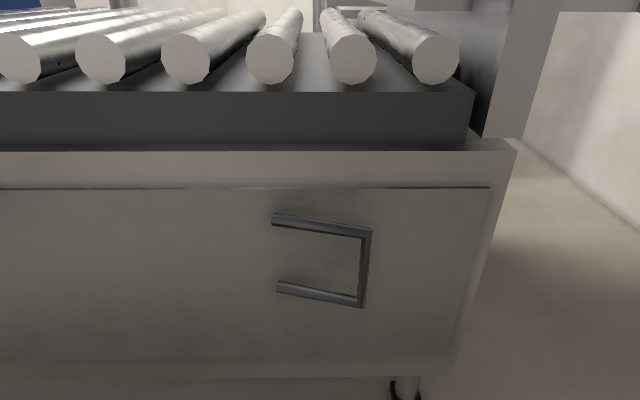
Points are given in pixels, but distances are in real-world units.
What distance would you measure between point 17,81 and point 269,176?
389 mm

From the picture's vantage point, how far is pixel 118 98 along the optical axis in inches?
20.87

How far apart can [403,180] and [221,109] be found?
11.65 inches

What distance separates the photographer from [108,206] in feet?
1.89

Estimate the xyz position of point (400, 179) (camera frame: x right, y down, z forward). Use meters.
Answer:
(0.125, -0.032, 0.572)

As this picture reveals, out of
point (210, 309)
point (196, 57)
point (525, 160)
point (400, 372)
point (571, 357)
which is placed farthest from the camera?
point (525, 160)

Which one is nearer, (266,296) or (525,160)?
(266,296)

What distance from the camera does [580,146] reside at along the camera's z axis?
1996mm

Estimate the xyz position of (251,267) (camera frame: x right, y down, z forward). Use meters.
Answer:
(-0.120, 0.119, 0.644)

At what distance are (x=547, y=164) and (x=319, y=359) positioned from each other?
209.6 cm

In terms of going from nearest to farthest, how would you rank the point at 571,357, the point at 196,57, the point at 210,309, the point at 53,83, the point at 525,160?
the point at 196,57
the point at 53,83
the point at 210,309
the point at 571,357
the point at 525,160

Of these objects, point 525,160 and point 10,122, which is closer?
point 10,122

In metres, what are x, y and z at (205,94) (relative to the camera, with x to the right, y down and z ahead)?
(-0.165, -0.152, 0.530)

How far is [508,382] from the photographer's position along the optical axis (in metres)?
1.00

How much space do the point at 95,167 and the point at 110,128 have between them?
0.206ft

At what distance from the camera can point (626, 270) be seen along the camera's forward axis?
4.608 ft

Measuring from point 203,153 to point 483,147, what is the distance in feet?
1.39

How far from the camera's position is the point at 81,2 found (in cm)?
443.3

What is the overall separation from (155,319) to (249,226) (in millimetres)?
292

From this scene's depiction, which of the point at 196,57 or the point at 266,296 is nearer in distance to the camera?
the point at 196,57

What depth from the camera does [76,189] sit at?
56.3 centimetres

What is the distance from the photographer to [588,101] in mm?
1937

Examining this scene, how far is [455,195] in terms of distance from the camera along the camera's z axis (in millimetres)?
579
